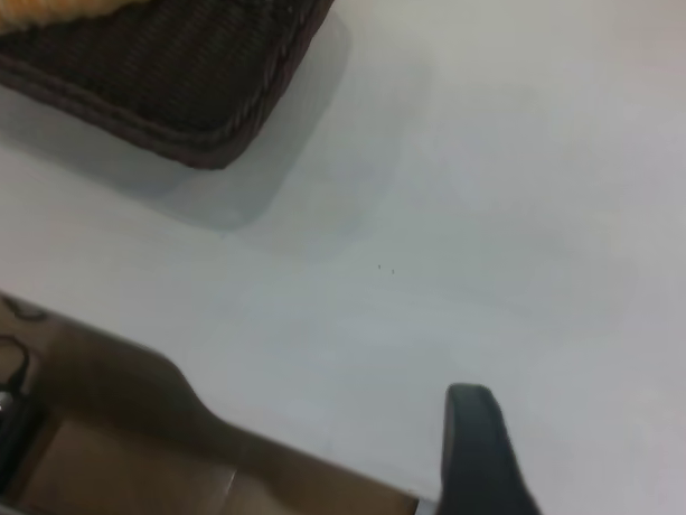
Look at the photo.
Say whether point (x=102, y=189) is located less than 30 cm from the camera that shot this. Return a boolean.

false

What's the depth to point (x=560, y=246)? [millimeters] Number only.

458

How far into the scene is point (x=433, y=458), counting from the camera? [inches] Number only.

15.9

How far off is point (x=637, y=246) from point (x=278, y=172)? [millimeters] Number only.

246

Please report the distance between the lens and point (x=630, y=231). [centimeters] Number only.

46.5

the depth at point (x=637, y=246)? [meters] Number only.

0.461

